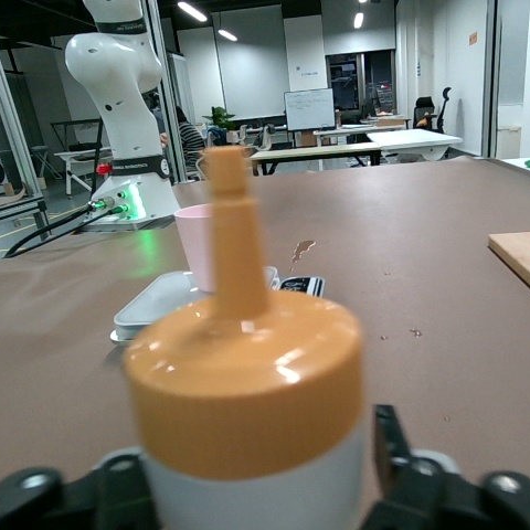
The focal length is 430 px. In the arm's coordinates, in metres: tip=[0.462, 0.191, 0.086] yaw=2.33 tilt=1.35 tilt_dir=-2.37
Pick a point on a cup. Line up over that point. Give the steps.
Cup: pixel (193, 220)
Where the gripper would land: below the image
Offset right in the image: about -0.100 m
Offset up in the image: about 0.263 m
Image right, in the arm's axes = (cos(yaw), sin(yaw)) = (cos(2.33), sin(2.33)) = (-0.688, 0.725)
Image up, in the arm's axes = (-sin(yaw), cos(yaw)) = (-0.725, -0.688)
Move = offset right * image right + offset up * image up = -0.100 * (-0.688, 0.725) + 0.263 * (-0.725, -0.688) = (-0.122, -0.253) m
Goal = tip + move = (0.462, 0.191) + (-0.122, -0.253) = (0.340, -0.062) m
Distance to move = sqrt((-0.122)^2 + (-0.253)^2) = 0.281 m
Lined up before the move (within 0.02 m)? 0.281 >= 0.02, so no
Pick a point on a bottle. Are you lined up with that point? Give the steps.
Bottle: pixel (246, 385)
Where the gripper would land: below the image
Offset right in the image: about 0.003 m
Offset up in the image: about -0.069 m, after correcting for the viewing angle (in raw pixels, the point is above the landing spot)
Image right, in the arm's axes = (cos(yaw), sin(yaw)) = (cos(2.33), sin(2.33)) = (-0.688, 0.725)
Image up, in the arm's axes = (-sin(yaw), cos(yaw)) = (-0.725, -0.688)
Move = offset right * image right + offset up * image up = 0.003 * (-0.688, 0.725) + (-0.069) * (-0.725, -0.688) = (0.048, 0.050) m
Goal = tip + move = (0.462, 0.191) + (0.048, 0.050) = (0.510, 0.241) m
Distance to move = sqrt(0.048^2 + 0.050^2) = 0.069 m
Lined up (within 0.02 m)? 0.069 >= 0.02, so no
